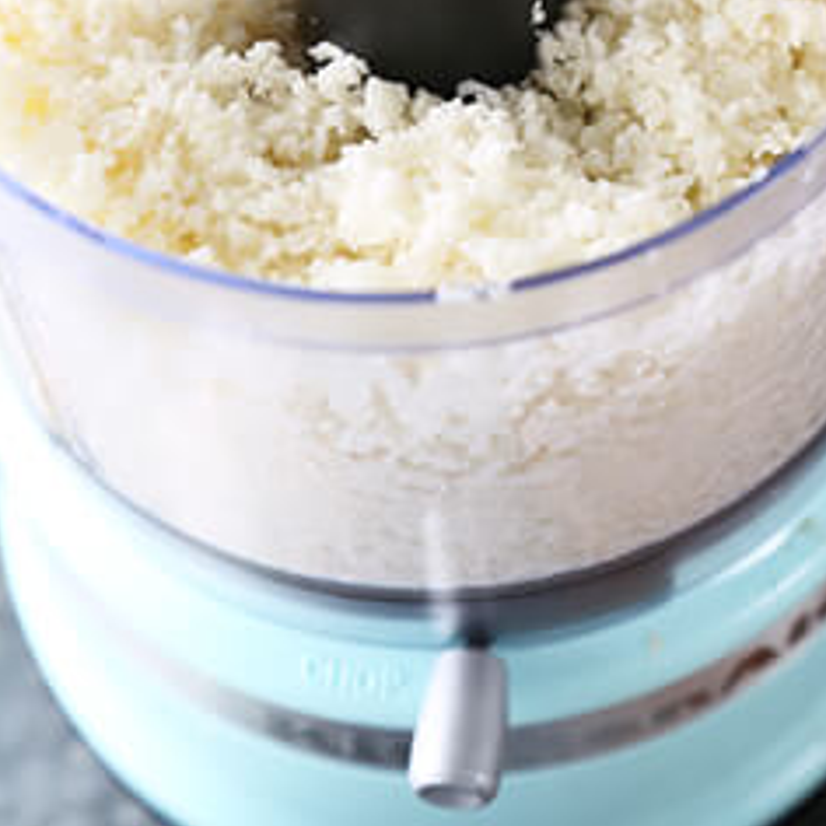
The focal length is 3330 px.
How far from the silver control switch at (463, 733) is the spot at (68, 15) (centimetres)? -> Taking depth into account, the spot at (68, 15) and the silver control switch at (463, 733) are 9.6cm apart.
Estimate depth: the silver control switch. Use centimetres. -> The depth at the silver control switch is 39.6cm.
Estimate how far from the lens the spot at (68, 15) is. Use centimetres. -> The spot at (68, 15) is at a depth of 37.5cm.
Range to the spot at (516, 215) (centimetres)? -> The estimated depth of the spot at (516, 215) from the camera is 36.9cm.
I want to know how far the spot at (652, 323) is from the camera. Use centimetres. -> The spot at (652, 323) appears at a camera distance of 37.1cm.
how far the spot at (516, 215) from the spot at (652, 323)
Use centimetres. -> The actual distance between the spot at (516, 215) and the spot at (652, 323) is close to 1.9cm.
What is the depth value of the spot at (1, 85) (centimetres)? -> The depth of the spot at (1, 85) is 37.0cm.
